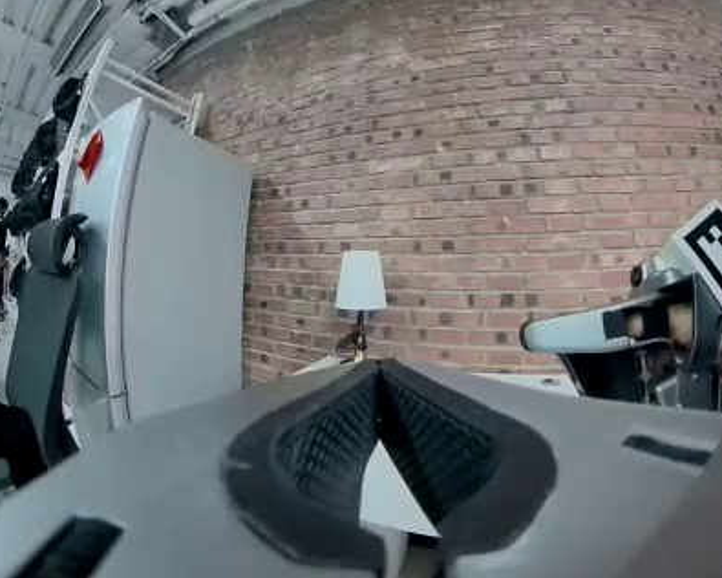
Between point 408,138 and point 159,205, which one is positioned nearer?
point 159,205

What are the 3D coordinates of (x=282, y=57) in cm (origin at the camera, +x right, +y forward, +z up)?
(-43.2, 109.1, 117.6)

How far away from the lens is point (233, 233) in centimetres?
102.6

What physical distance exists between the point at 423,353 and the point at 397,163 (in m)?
0.678

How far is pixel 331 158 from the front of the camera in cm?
101.4

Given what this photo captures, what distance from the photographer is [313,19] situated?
1.015 meters

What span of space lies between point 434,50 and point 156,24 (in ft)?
6.260

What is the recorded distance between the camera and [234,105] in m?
1.211

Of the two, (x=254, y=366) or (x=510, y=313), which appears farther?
(x=254, y=366)

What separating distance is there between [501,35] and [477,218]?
2.561 feet

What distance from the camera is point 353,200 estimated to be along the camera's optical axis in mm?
992

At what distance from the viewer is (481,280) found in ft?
2.795

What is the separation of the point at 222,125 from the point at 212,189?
0.660 m

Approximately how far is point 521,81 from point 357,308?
99.6cm

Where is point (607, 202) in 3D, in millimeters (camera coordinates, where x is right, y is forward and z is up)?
(802, 678, 241)

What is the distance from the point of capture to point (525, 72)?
0.714 meters

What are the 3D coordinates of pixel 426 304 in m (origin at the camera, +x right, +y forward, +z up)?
(0.219, 0.922, -0.056)

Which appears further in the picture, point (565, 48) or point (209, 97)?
point (209, 97)

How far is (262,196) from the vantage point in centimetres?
114.8

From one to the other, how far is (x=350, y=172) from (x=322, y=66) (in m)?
0.589

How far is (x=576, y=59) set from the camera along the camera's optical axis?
63.1cm
